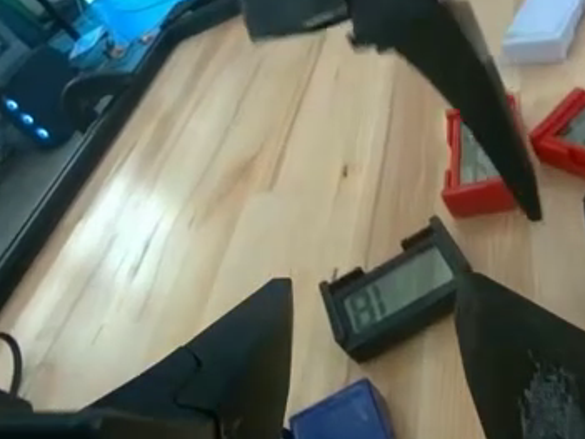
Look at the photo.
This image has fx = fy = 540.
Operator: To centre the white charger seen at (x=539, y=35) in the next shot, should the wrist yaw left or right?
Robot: right
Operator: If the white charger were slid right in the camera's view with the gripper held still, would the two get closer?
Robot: no
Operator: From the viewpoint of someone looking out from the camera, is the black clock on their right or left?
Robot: right
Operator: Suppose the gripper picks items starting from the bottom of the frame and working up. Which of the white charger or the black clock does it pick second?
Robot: the white charger
